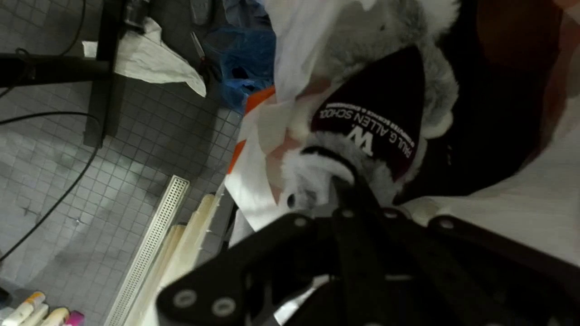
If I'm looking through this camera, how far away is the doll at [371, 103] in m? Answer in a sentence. The doll at [371, 103] has a depth from the camera of 0.18m.
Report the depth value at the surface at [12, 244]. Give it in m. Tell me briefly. The surface at [12, 244] lies at roughly 1.39m from the camera.
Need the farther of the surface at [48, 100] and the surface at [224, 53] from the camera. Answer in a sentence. For the surface at [48, 100] versus the surface at [224, 53], the deeper object is the surface at [48, 100].
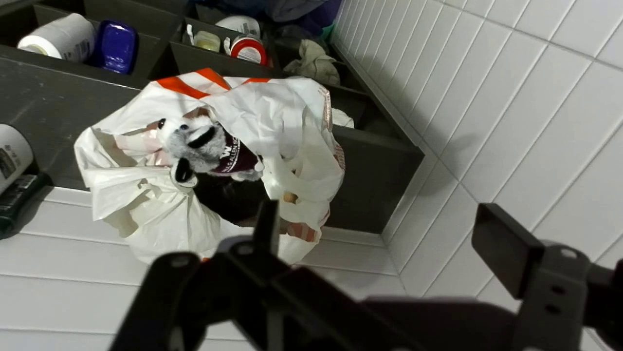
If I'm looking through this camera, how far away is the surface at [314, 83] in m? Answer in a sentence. The surface at [314, 83] has a depth from the camera of 0.47m.
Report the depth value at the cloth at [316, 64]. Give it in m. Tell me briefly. The cloth at [316, 64] lies at roughly 1.14m from the camera.
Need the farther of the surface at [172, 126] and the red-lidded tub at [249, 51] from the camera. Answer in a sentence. For the surface at [172, 126] versus the red-lidded tub at [249, 51], the deeper object is the red-lidded tub at [249, 51].
